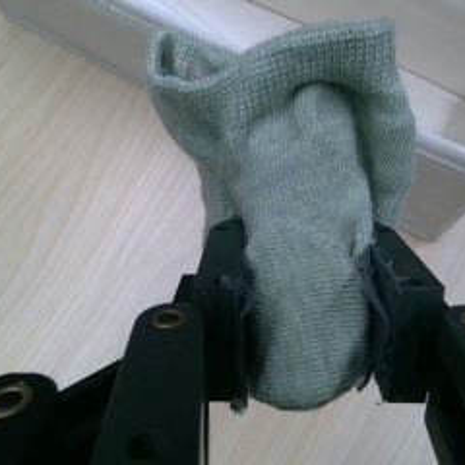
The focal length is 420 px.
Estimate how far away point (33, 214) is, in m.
0.30
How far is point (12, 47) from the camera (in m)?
0.35
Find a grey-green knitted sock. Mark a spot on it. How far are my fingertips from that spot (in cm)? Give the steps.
Where the fingertips would meet: at (299, 260), depth ≈ 11.4 cm
Grey-green knitted sock: at (287, 115), depth ≈ 9.7 cm
Ahead = object depth - fingertip depth = 9.7 - 11.4 = -1.7 cm
Right of the fingertips ≈ -0.4 cm
Down from the fingertips ≈ -3.5 cm
Distance = √(ahead² + right² + down²) = √((-1.7)² + (-0.4)² + (-3.5)²) = 3.9 cm
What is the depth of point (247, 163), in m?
0.10
